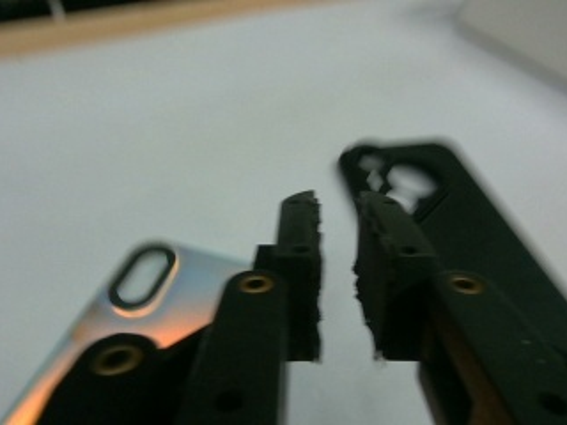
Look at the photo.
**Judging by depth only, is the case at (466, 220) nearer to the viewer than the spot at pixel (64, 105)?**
Yes

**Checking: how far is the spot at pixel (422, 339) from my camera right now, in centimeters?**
8.0cm

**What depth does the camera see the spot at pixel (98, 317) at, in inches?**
6.5in

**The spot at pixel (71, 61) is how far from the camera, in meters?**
0.316m

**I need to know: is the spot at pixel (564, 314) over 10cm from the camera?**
Yes

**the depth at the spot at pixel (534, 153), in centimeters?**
27.4cm

